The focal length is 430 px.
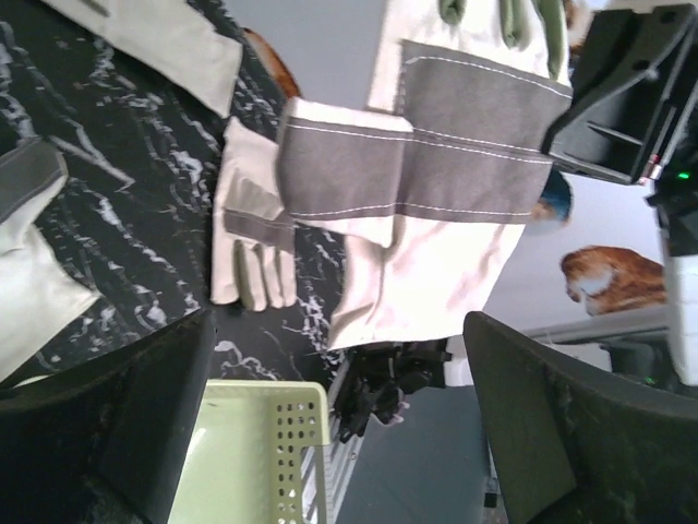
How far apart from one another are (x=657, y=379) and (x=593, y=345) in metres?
0.072

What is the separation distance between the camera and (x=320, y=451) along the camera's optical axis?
0.450 m

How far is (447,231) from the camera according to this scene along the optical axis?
226mm

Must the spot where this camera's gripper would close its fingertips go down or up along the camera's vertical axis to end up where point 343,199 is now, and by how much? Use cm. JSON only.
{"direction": "up", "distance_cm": 4.8}

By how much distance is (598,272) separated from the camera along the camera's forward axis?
757mm

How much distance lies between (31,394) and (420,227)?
17.8 cm

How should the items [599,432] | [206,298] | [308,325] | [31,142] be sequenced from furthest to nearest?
[308,325], [206,298], [31,142], [599,432]

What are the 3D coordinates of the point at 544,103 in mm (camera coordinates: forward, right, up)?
(218, 105, 84)

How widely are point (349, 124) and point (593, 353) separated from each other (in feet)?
1.604

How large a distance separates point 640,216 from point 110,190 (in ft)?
2.461

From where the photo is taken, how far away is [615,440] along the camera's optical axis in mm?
66

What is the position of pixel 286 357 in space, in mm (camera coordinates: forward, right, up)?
(553, -70, -118)

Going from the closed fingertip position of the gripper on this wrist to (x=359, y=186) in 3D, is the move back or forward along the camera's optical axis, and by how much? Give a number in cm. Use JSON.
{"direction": "forward", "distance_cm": 4.3}

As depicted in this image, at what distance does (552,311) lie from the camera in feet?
2.762

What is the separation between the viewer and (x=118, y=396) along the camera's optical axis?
0.086m

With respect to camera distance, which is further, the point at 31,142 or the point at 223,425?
the point at 223,425

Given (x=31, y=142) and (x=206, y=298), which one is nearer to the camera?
(x=31, y=142)

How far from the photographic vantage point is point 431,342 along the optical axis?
587mm

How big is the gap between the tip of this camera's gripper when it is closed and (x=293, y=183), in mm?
62

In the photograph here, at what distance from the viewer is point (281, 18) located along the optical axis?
0.696 m

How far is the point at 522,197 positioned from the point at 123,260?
0.362 meters

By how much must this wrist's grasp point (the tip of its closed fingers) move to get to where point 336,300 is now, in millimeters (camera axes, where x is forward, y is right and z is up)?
(518, -6, -35)

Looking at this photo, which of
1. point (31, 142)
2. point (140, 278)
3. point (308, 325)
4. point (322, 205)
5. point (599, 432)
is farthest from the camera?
point (308, 325)

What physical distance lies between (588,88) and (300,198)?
0.615 ft

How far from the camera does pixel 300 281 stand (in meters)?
0.612

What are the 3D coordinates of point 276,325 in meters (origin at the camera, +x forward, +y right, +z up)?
(0.554, -0.083, -0.077)

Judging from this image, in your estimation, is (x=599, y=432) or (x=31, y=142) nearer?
(x=599, y=432)
